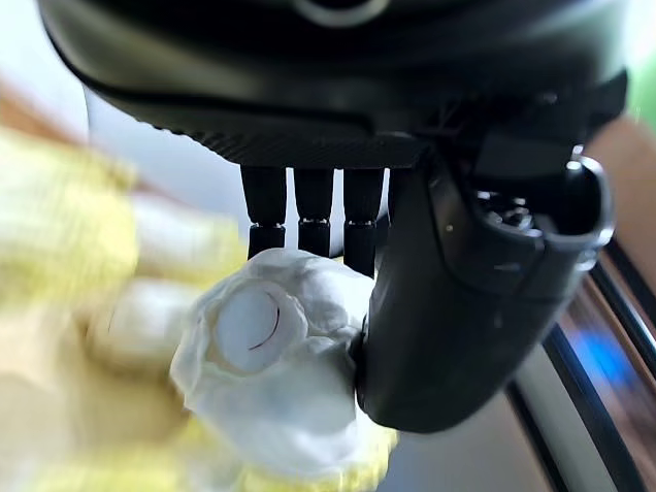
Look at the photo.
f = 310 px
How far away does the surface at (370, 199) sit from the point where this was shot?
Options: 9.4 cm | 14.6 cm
14.6 cm
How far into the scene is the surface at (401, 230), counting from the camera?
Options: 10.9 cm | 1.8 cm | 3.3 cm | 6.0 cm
6.0 cm
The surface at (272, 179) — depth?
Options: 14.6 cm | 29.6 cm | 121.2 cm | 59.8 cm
14.6 cm
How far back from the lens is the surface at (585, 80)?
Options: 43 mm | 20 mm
43 mm
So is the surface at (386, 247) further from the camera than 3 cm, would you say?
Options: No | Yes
Yes
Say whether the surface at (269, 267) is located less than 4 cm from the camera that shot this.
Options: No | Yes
No
